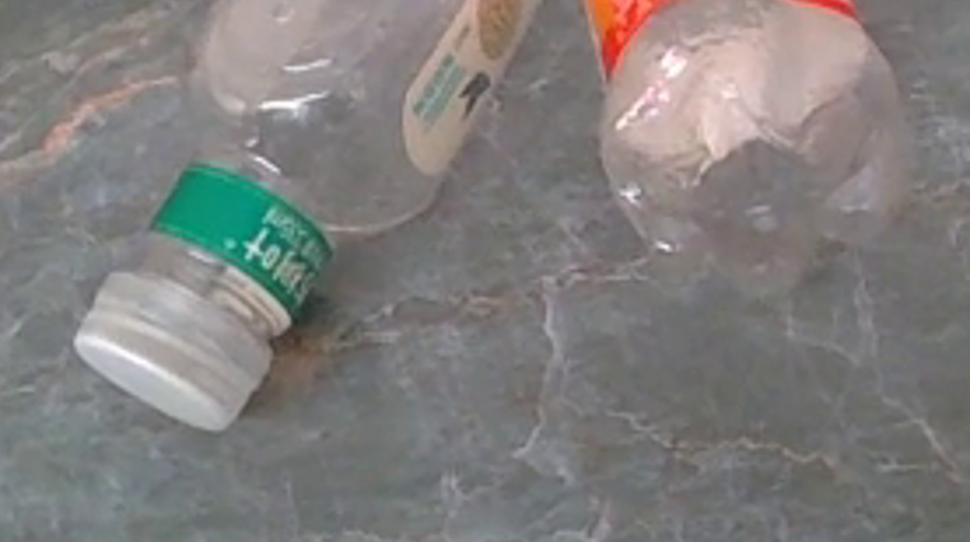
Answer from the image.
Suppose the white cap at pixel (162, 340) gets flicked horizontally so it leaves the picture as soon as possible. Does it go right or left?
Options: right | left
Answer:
left
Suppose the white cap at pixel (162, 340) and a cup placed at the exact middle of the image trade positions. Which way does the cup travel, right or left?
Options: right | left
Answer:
left
